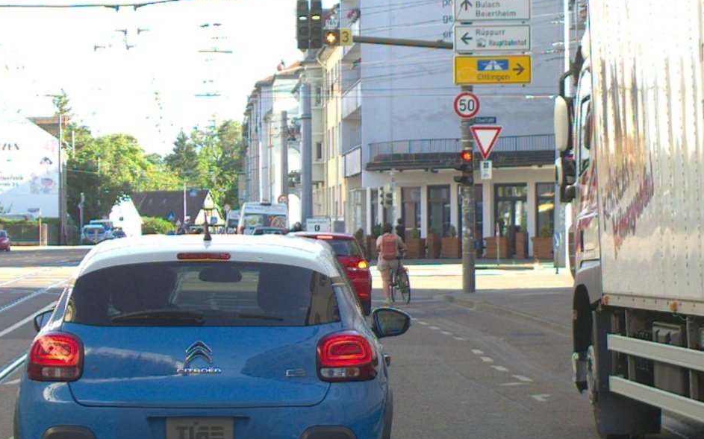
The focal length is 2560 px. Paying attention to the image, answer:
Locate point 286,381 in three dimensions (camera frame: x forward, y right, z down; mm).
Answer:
(10885, -280, 689)

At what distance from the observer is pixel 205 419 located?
35.5ft

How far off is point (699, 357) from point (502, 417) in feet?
19.6

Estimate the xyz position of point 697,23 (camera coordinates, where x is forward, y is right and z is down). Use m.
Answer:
(14.16, 1.90, -1.07)

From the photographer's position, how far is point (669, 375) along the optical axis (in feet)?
55.4

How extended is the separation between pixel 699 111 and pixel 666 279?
63.2 inches

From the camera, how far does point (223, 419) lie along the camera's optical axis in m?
10.8

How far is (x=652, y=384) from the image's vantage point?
54.6 feet

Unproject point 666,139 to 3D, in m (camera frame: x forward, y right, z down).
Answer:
(15.26, 1.86, -0.47)

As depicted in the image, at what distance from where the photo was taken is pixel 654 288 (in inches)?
631

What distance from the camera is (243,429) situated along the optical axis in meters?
10.7

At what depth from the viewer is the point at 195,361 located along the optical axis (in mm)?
10832

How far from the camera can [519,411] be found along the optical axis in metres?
21.6

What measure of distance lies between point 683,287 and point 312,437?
15.2ft

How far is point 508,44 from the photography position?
56.3 metres

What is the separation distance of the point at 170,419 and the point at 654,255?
589 cm
